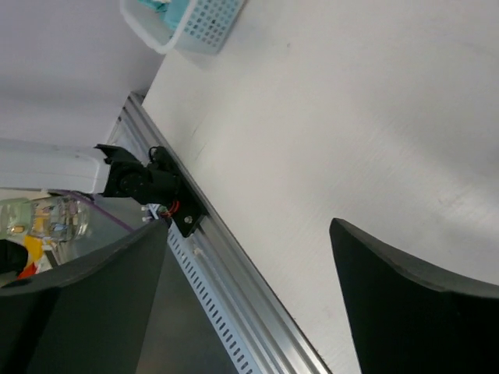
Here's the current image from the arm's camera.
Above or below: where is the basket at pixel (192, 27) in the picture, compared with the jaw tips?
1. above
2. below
1
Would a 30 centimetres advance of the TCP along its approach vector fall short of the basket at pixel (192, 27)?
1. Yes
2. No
1
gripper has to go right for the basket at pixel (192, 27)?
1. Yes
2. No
2
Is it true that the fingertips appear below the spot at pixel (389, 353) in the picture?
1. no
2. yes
1
